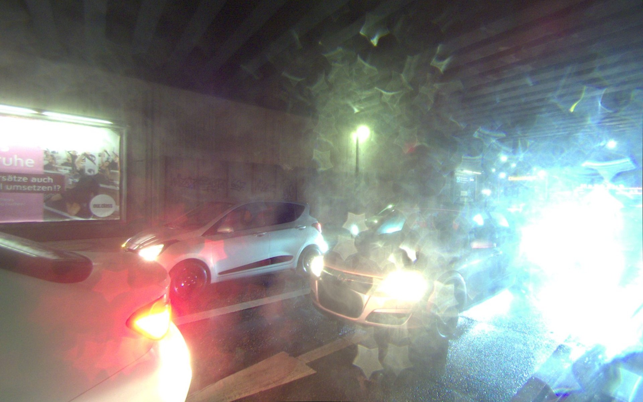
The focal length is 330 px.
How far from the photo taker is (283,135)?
13.6 metres

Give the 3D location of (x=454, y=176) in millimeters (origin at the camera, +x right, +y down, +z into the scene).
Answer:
(9788, -1452, 23633)

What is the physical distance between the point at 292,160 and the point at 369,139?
5.25 metres

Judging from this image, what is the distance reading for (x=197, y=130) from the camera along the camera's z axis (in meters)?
11.2

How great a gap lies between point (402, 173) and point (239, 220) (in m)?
15.2

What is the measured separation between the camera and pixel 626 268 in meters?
7.37

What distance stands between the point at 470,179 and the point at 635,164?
57.4 m

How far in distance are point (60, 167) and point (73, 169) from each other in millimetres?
266

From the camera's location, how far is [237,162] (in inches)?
481

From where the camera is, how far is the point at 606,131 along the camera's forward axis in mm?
18643

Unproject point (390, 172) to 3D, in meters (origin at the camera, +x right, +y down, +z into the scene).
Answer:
(4.08, -1.35, 18.55)

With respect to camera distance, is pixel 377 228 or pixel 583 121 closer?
pixel 377 228

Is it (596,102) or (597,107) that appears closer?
(596,102)

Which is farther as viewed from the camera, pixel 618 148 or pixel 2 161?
pixel 618 148

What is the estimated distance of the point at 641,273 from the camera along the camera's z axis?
6745mm

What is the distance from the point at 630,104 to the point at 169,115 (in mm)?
17471

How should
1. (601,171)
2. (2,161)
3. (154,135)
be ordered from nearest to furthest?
(2,161)
(154,135)
(601,171)

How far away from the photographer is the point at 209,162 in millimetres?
11513

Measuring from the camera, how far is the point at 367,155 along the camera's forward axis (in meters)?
17.1

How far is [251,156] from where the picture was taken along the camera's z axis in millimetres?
12596

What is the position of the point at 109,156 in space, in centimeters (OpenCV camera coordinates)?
(-589, -110, 941)

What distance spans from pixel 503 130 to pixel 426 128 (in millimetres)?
4828

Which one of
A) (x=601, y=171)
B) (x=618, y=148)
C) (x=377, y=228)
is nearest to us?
(x=377, y=228)
